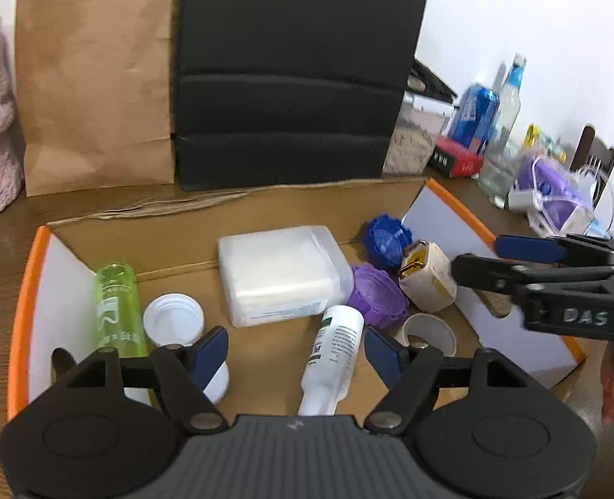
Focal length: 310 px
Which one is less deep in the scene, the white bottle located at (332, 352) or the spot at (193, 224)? the white bottle located at (332, 352)
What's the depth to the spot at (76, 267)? 16.4 centimetres
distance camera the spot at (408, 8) 24.2 centimetres
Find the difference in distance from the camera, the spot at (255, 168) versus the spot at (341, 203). 8.1 centimetres
